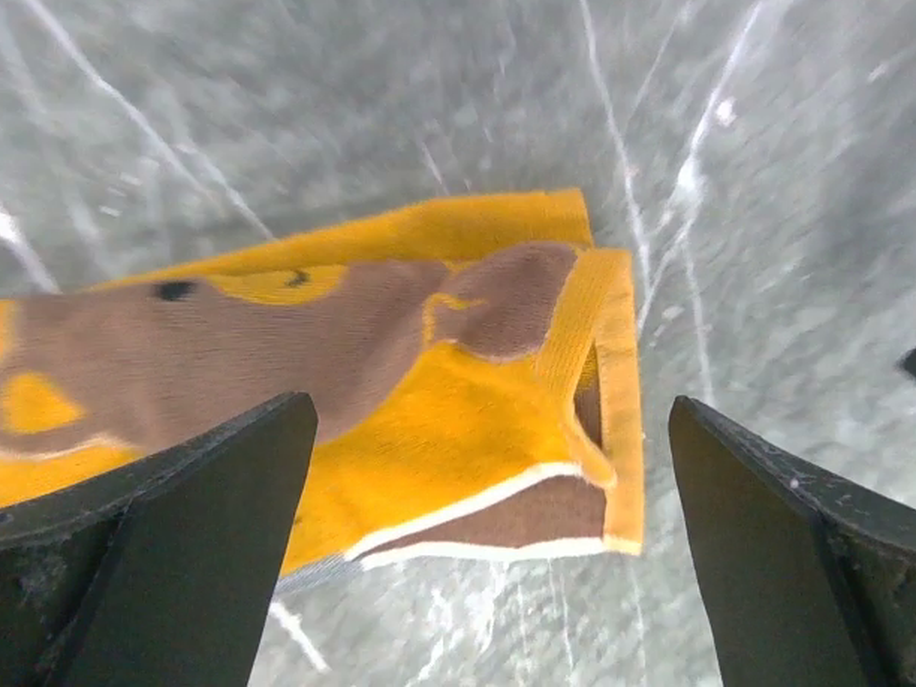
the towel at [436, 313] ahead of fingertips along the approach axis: 56 millimetres.
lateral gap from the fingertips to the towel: Left: 20 millimetres.
